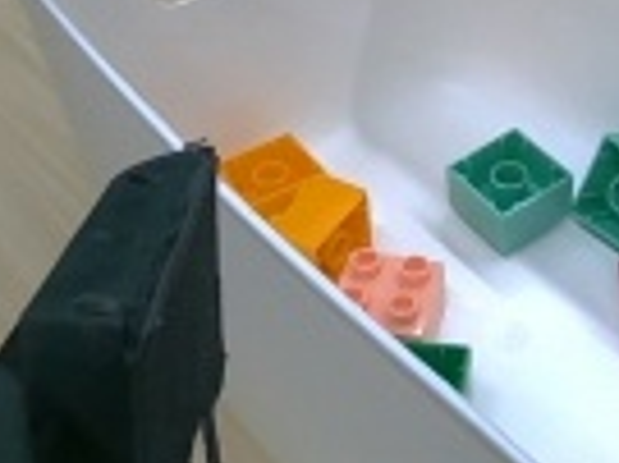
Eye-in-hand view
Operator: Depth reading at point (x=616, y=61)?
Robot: Approx. 337 millimetres
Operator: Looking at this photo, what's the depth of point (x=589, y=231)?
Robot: Approx. 343 millimetres
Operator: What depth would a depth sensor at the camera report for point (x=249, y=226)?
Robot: Approx. 174 millimetres
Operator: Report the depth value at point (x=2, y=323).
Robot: Approx. 360 millimetres
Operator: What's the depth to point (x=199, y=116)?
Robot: Approx. 356 millimetres
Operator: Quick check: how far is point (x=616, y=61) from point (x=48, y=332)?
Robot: Approx. 301 millimetres
